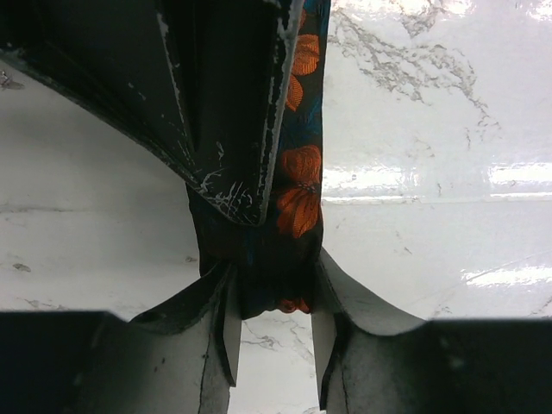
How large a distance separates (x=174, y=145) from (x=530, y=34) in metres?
0.154

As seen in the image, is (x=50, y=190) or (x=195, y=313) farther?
(x=50, y=190)

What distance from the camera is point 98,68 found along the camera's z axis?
0.077 m

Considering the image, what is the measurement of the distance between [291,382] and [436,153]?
0.155 m

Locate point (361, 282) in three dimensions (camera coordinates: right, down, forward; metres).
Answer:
(0.043, 0.040, 0.182)

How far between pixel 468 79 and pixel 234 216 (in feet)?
0.389

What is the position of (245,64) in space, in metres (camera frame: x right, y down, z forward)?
(-0.008, -0.031, 0.072)

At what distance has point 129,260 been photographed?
0.536 ft

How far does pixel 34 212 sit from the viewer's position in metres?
0.150

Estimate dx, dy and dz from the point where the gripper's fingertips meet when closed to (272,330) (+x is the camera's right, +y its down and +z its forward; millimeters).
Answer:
(-3, 49, 39)

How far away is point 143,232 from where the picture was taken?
6.25 inches

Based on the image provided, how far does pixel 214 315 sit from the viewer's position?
0.081 metres

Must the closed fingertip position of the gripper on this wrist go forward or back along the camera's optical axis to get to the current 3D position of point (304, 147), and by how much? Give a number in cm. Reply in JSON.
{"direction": "back", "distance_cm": 2.8}

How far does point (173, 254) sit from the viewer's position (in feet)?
0.540

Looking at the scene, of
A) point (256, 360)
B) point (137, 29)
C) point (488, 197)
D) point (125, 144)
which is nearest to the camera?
point (137, 29)

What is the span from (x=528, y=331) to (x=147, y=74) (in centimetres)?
8.1

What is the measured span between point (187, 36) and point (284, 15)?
0.91 inches

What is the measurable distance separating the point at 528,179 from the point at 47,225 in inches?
9.14

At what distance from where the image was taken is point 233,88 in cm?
7.8

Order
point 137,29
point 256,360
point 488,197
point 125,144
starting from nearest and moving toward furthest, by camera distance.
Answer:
1. point 137,29
2. point 125,144
3. point 488,197
4. point 256,360

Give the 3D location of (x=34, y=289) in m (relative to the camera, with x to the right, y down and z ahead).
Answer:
(-0.121, 0.040, 0.164)

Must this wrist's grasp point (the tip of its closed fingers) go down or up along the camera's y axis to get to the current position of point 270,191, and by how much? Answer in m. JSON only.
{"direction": "up", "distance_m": 0.024}

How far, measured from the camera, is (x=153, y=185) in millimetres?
151

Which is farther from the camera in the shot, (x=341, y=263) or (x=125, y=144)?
(x=341, y=263)

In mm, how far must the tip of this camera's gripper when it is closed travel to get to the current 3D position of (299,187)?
39

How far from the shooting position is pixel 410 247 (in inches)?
6.95

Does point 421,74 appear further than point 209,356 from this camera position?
Yes
